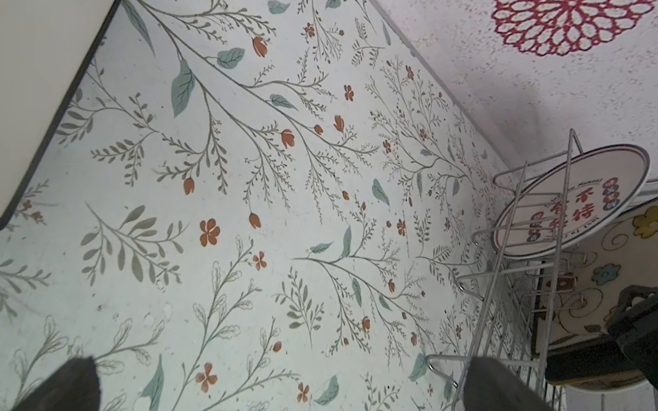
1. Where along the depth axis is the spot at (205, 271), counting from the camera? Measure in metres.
0.252 metres
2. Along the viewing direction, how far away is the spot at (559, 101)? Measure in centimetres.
65.6 centimetres
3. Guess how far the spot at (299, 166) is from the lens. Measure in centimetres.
33.0 centimetres
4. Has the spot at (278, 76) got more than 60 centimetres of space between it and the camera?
no
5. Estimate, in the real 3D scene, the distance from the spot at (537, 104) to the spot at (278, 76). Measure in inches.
20.1 inches
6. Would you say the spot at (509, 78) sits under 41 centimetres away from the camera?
no
